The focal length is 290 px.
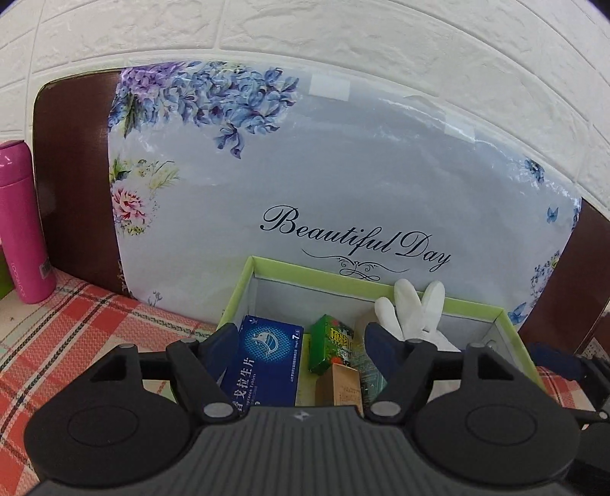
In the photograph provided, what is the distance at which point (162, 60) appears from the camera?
0.603 feet

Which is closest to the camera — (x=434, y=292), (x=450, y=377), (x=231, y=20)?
(x=450, y=377)

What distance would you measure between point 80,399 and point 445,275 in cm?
27.4

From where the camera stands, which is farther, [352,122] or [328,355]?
[328,355]

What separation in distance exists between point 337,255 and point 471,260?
0.422 ft

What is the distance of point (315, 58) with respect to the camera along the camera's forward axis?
0.604ft

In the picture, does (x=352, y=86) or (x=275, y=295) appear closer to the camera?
(x=352, y=86)

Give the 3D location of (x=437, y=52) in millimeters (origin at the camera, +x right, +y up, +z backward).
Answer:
(113, 171, -168)

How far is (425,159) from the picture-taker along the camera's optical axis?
195 mm

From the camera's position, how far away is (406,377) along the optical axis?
0.074 metres

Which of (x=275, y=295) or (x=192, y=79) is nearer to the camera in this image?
(x=192, y=79)

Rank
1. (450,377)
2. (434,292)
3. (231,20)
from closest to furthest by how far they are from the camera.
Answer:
(450,377)
(231,20)
(434,292)

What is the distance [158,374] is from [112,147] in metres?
0.219

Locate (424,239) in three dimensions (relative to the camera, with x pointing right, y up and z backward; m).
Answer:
(0.106, 0.016, -0.227)

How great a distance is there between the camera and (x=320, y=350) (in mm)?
234

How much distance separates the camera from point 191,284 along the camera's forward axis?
10.79 inches

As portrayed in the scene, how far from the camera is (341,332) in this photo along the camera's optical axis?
0.263 metres

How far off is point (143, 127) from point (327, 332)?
24.4 centimetres

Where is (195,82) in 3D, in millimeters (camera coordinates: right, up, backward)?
(-82, 137, -179)

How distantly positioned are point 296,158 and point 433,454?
0.657ft

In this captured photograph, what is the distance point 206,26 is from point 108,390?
26.2cm

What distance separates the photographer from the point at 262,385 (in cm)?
19.6

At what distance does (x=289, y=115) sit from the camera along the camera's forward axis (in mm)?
189
